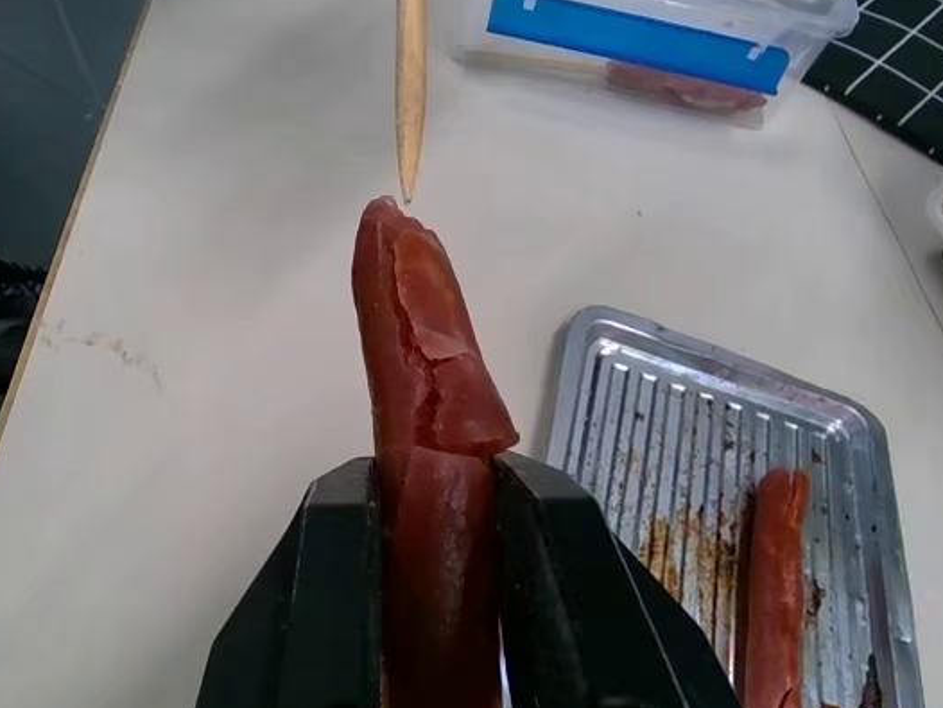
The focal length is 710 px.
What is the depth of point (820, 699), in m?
0.236
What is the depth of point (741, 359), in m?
0.299
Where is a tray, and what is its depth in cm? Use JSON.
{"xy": [671, 425], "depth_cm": 28.4}
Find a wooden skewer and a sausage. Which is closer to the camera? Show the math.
Wooden skewer: at (413, 120), depth ~ 14.4 cm
Sausage: at (775, 628), depth ~ 23.4 cm
Depths: 14.4 < 23.4
Answer: wooden skewer
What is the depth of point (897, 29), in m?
0.443
